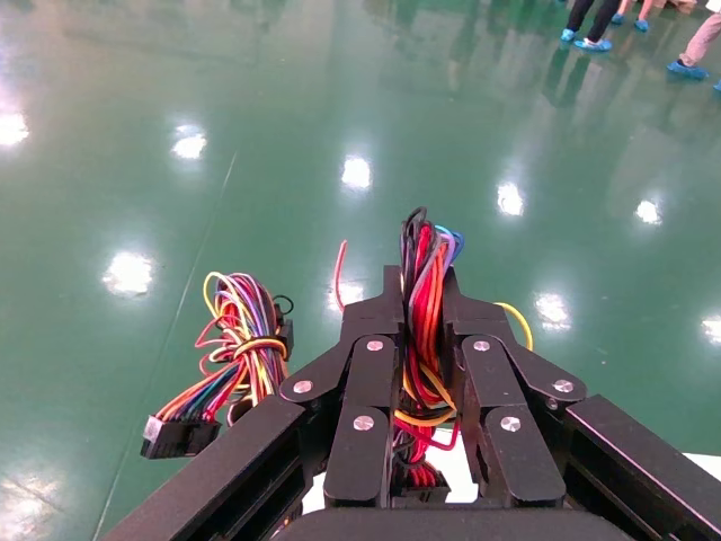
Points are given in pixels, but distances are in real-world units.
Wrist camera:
The distance from the spot at (567, 175) to the spot at (116, 223) is 1.77 m.
The straight-line distance between the spot at (10, 498) and the spot at (508, 254) is 1.54 m.
From the lens, the spot at (116, 223) is about 1.63 m away.
Of the spot at (567, 175) and the spot at (185, 233), nearest the camera position is the spot at (185, 233).
The range from the camera to the spot at (626, 34) is 3.24 m.
From the lens, the spot at (10, 498) is about 1.08 m away.
Between the spot at (185, 233) and the spot at (626, 34), the distance is 3.24 m.
Of the spot at (395, 149) and the spot at (508, 254), the shallower in depth is the spot at (508, 254).
